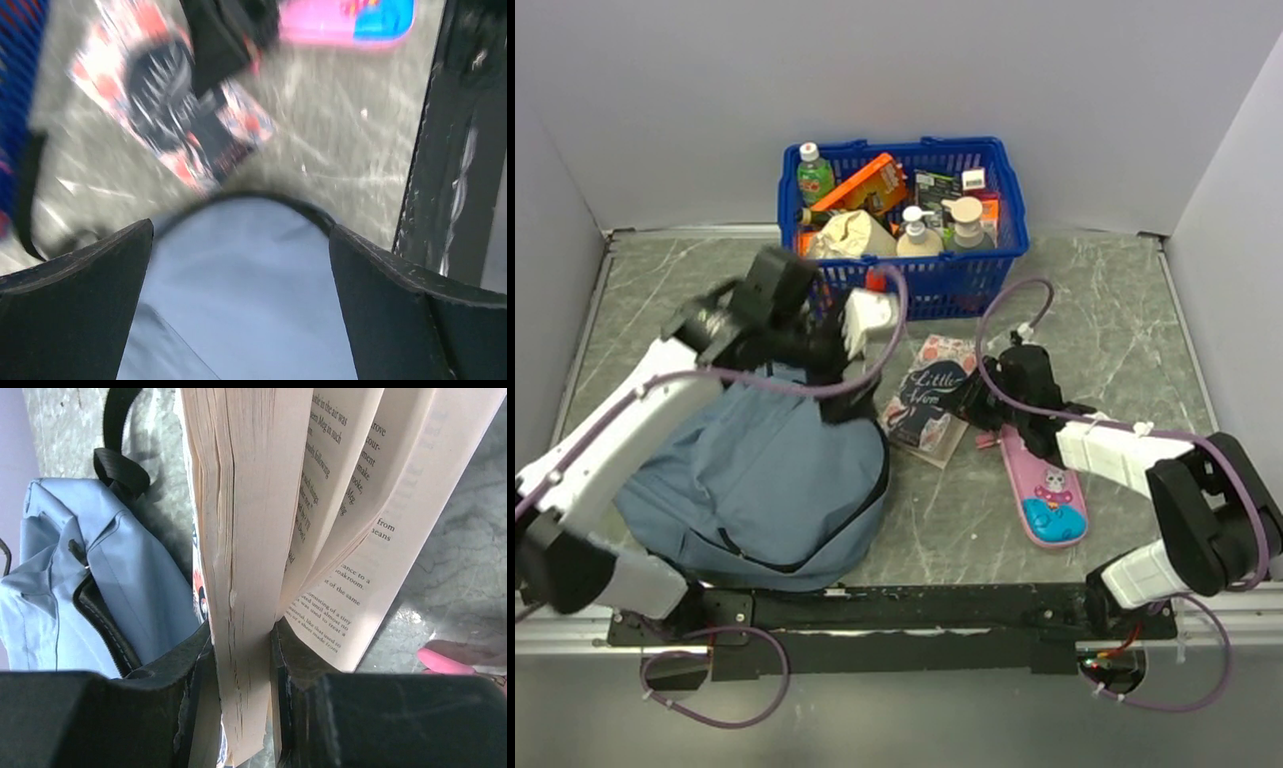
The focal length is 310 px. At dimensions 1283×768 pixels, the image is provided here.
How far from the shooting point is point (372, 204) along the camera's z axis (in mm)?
394

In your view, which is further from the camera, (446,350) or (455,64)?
(455,64)

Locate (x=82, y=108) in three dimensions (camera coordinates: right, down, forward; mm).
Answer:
(-215, -106, 389)

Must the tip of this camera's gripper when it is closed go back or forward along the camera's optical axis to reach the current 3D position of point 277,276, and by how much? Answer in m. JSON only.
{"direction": "forward", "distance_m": 0.146}

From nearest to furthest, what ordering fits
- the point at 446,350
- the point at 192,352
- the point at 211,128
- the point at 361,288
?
the point at 446,350, the point at 361,288, the point at 192,352, the point at 211,128

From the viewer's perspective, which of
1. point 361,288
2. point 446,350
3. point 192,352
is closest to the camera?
point 446,350

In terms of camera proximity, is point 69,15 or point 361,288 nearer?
point 361,288

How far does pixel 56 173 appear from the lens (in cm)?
38.7

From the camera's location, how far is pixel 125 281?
0.119m

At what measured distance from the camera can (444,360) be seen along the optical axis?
0.208 ft

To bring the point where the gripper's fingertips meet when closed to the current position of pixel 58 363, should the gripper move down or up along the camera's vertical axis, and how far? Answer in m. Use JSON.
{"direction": "down", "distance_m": 0.027}

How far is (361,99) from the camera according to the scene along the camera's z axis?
0.397m

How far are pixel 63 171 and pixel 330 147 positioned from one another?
1.112 feet

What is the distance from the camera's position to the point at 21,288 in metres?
0.069

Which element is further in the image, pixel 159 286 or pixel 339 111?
pixel 339 111

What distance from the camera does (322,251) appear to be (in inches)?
11.61

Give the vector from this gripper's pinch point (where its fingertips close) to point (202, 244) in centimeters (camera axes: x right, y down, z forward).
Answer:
(-4.2, 3.3, 14.7)

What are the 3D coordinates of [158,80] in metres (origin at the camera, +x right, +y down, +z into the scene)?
(-0.104, -0.123, 0.343)

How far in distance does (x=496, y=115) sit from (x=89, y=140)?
0.521m

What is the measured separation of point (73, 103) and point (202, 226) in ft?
0.815

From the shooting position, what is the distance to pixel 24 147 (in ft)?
1.247

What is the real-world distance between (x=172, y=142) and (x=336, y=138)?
8.05 inches

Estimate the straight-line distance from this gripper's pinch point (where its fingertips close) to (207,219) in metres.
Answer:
0.154

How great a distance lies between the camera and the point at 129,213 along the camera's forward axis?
38.8 centimetres

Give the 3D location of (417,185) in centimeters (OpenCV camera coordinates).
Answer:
(21.2, -0.9, 39.5)

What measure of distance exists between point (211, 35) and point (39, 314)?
0.823 feet

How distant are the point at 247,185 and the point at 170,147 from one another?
10.4cm
